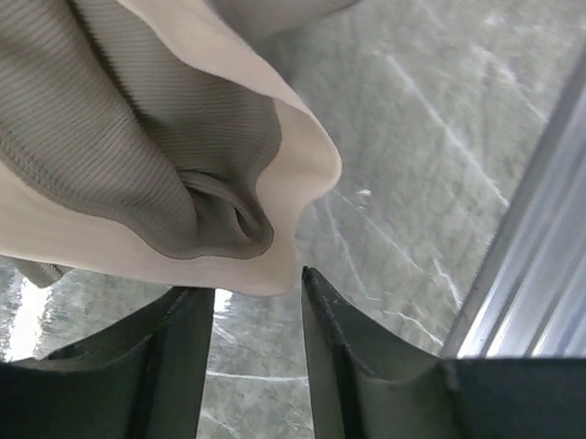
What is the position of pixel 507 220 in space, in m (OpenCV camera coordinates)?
(0.102, 0.000, 0.206)

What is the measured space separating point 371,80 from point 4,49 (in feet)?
0.41

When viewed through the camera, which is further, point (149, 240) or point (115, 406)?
point (149, 240)

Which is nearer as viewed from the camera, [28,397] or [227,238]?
[28,397]

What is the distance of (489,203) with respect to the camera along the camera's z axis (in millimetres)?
201

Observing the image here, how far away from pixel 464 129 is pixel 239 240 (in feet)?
0.36

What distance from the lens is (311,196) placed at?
0.14 meters

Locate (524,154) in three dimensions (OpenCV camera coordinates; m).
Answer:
(0.106, -0.030, 0.199)

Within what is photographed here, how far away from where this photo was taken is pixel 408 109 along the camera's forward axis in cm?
17.7

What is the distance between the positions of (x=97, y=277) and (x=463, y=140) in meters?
0.16

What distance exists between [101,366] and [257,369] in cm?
13.8

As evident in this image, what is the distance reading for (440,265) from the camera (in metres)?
0.20

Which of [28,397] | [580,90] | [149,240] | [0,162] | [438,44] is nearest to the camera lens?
[28,397]

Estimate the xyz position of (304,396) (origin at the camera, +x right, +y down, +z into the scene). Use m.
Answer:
(0.006, 0.083, 0.200)

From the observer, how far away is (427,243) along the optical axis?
7.74 inches

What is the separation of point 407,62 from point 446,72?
1.9 cm

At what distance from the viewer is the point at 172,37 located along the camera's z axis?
0.354 ft

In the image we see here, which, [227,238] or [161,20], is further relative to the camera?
[227,238]

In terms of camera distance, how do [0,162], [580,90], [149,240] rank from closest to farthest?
1. [0,162]
2. [149,240]
3. [580,90]

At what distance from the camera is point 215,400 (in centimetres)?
18.7

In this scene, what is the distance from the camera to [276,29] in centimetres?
15.2

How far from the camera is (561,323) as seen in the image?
0.767ft

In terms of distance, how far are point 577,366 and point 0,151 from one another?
117mm
